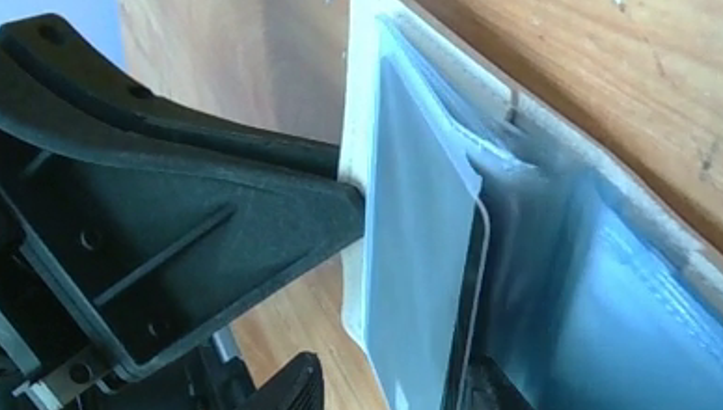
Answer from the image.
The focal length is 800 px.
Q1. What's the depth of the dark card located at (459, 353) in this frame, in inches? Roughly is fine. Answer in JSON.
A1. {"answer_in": 6}

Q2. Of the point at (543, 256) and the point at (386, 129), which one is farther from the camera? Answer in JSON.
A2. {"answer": "point at (386, 129)"}

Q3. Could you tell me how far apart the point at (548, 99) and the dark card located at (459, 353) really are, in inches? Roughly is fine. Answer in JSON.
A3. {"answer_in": 2}

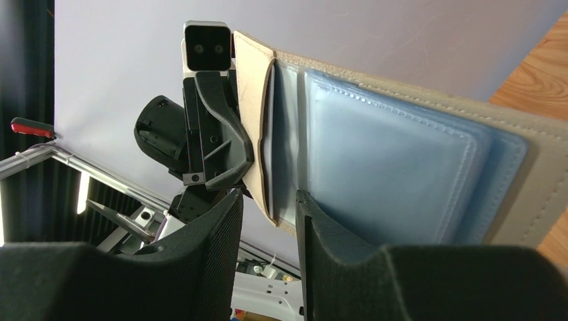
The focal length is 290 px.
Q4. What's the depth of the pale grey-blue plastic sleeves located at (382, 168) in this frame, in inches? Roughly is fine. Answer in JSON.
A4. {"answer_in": 4}

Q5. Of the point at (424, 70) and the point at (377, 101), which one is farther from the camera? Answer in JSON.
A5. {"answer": "point at (424, 70)"}

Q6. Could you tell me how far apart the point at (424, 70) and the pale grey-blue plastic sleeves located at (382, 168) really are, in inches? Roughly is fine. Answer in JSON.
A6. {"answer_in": 22}

